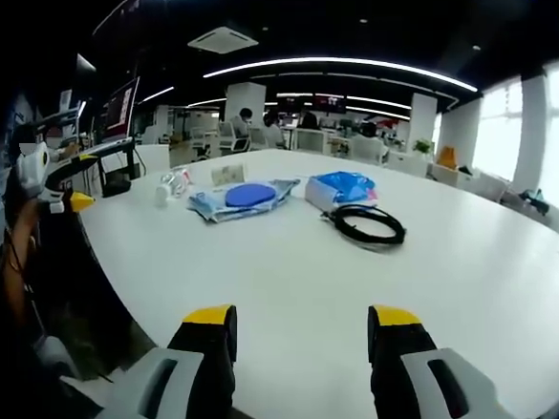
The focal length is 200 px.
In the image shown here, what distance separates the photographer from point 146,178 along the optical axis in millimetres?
590

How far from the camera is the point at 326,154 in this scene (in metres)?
2.811

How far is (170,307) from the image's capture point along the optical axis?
0.159 m

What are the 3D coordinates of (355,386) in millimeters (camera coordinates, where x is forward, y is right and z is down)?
(97, 52, 129)

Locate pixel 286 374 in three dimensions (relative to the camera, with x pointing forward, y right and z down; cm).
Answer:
(11.1, 0.2, 12.0)

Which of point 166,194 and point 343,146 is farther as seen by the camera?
point 343,146

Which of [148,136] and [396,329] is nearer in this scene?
[396,329]

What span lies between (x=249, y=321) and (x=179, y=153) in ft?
18.039

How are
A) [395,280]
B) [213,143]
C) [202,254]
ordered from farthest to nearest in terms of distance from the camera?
[213,143]
[202,254]
[395,280]

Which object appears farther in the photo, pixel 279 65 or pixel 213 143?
pixel 279 65

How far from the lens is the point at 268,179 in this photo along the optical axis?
581 mm

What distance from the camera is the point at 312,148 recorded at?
2737 millimetres

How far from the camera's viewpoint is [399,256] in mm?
252

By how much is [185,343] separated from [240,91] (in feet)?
23.014

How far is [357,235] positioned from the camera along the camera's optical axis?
0.928 feet

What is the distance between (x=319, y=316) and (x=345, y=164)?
91.1 cm

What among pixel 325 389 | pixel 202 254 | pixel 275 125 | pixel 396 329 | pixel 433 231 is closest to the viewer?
pixel 396 329

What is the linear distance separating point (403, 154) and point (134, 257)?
3.682m

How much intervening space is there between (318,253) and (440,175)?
3.547 meters

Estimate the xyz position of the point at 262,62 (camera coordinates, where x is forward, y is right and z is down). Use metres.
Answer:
(3.921, -0.497, -3.546)

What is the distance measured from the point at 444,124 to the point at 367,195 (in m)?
6.788

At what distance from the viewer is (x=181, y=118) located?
550.1 centimetres

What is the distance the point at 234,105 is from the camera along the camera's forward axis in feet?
19.231
